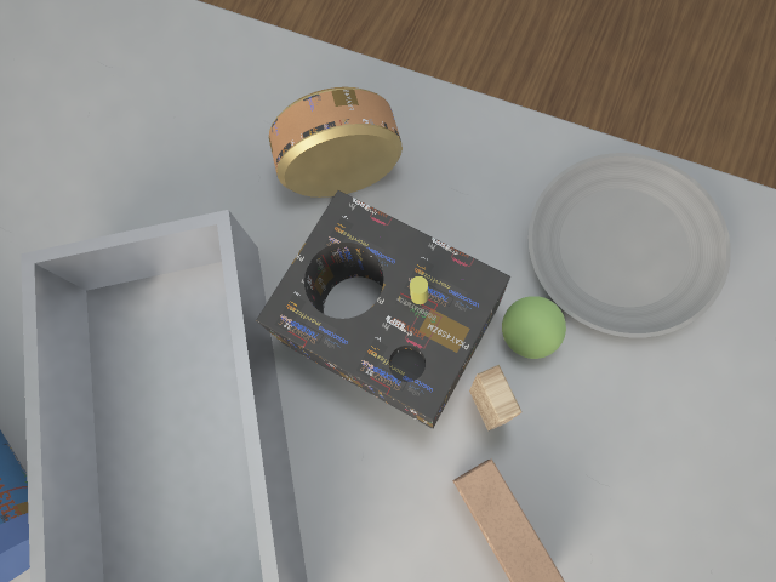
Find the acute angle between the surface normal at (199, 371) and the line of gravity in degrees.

0

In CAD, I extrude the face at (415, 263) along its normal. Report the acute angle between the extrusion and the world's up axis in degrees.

0

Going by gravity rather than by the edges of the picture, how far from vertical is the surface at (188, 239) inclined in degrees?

0

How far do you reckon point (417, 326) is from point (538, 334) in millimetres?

79

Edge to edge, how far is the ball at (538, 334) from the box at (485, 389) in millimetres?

23

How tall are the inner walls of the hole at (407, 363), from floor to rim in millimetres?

12

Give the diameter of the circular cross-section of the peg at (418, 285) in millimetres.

10

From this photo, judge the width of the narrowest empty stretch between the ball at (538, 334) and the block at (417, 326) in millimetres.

6

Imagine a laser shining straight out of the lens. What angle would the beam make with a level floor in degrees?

73

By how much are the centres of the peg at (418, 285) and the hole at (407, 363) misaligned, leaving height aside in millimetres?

39

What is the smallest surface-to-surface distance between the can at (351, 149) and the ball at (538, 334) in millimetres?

123

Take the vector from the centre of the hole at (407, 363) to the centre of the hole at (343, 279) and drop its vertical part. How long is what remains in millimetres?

61

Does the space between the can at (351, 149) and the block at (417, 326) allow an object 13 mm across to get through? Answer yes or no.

Yes.

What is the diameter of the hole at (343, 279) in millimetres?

47

